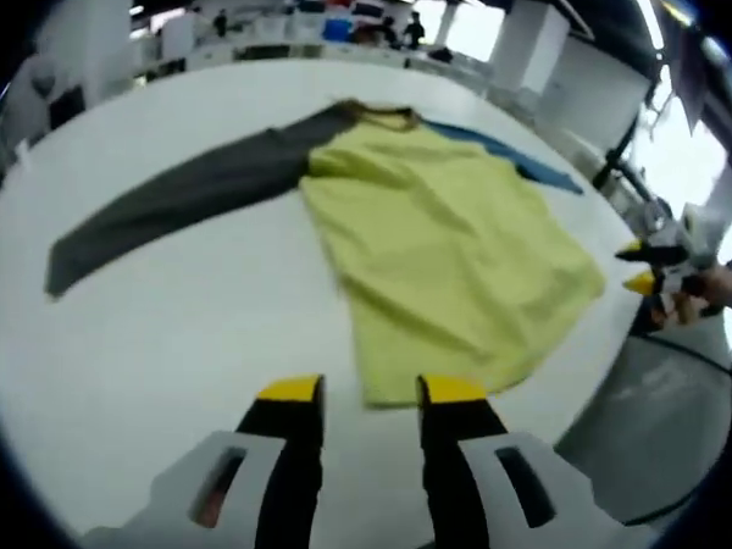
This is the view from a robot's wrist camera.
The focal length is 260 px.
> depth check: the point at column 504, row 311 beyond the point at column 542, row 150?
no
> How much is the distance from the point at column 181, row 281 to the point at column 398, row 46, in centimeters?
My estimate is 286.4 cm.
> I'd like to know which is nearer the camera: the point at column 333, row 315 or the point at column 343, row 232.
Closer: the point at column 333, row 315
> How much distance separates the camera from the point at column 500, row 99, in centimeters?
That's 250.7 cm.
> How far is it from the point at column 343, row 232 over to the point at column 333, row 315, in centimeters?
They're about 6.8 cm apart.
